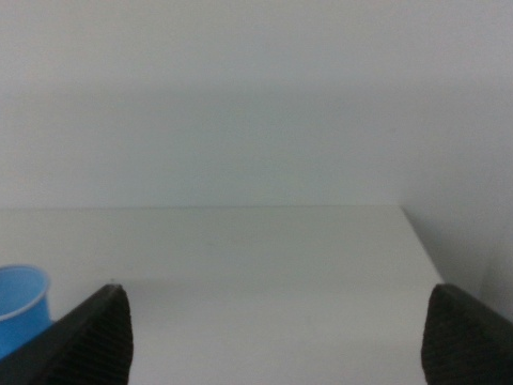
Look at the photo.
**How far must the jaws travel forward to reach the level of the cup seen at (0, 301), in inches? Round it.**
~10 in.

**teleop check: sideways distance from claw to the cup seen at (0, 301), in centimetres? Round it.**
21 cm to the left.

